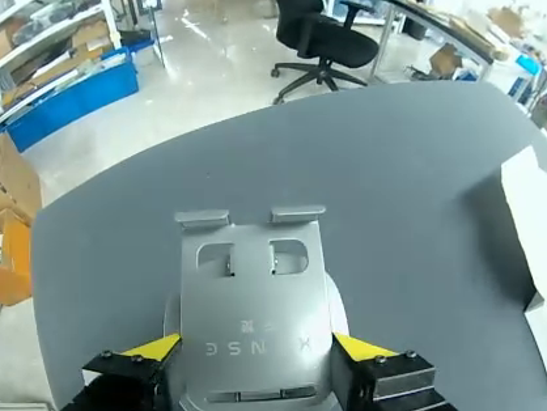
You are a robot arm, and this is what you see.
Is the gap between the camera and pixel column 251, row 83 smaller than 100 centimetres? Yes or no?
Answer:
no
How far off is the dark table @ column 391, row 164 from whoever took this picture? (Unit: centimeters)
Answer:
34.3 centimetres
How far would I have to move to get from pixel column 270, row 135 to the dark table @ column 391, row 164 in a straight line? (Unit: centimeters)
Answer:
16.6 centimetres
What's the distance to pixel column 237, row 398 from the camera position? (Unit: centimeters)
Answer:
9.0 centimetres
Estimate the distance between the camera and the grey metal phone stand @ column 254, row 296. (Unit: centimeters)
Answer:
10.6 centimetres
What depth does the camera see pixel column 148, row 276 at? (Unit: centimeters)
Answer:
24.2 centimetres
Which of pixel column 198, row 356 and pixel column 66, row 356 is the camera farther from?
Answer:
pixel column 66, row 356
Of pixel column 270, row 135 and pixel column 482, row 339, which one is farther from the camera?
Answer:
pixel column 270, row 135
